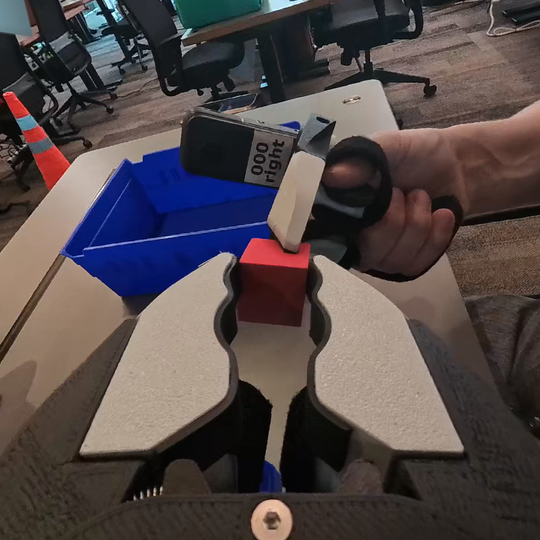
Prompt: Where along the depth axis is the red cube @ (273,288), counting from the camera? I need it in cm.
Response: About 12.6 centimetres from the camera.

Prompt: Please report the distance between the lens and the grey table @ (32,319). I need it in cm.
Response: The grey table @ (32,319) sits about 50.9 centimetres away.

Prompt: Depth reading at the orange cone @ (37,145)? I need it in cm.
Response: The orange cone @ (37,145) sits about 191.6 centimetres away.

Prompt: Where along the depth axis is the blue bin @ (153,256), counting from the camera? I need it in cm.
Response: Around 40.5 centimetres.

Prompt: In this picture, how far from the camera is the spot at (354,31)? I need it in cm.
Response: Somewhere near 175.5 centimetres.

